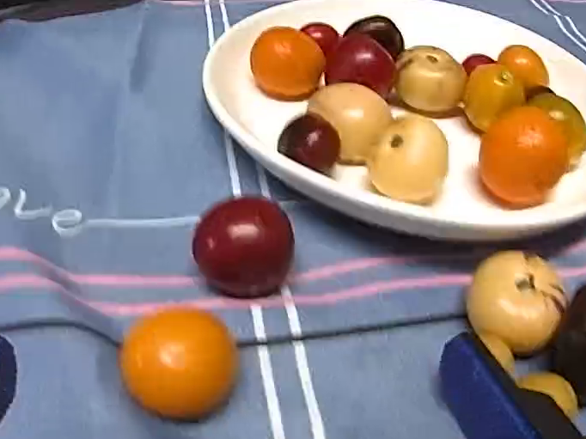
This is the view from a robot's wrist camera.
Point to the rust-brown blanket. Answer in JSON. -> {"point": null}
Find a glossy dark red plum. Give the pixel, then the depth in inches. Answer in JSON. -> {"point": [244, 246], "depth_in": 7.6}
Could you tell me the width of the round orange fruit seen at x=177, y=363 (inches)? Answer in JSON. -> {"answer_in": 1.5}
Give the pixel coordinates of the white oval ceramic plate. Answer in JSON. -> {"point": [442, 216]}
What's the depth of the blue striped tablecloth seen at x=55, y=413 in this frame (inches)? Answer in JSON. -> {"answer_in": 6.5}
